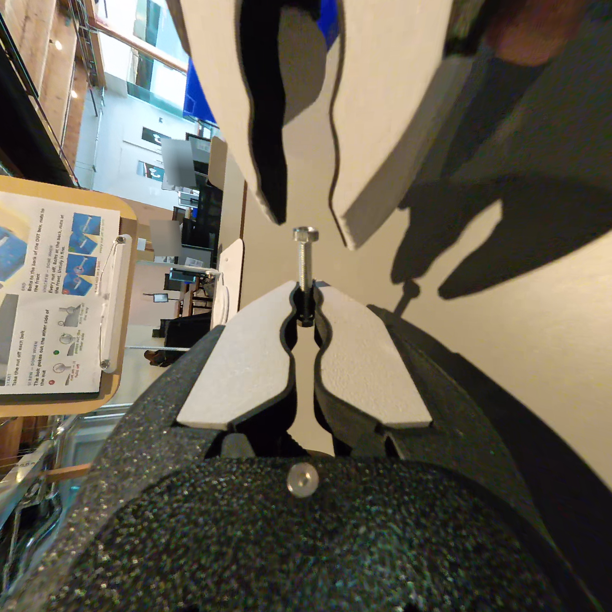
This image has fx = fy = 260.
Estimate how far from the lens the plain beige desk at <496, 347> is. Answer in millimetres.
The plain beige desk at <496, 347> sits about 99 mm away.
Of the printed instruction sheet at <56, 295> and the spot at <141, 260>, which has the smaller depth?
The printed instruction sheet at <56, 295> is nearer.
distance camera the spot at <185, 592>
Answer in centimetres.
About 3.7 cm.
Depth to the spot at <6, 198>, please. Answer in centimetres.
It's roughly 36.6 cm from the lens.
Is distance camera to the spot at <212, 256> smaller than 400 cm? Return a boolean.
True
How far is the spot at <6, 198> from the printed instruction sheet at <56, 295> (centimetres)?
Around 15.0 cm.
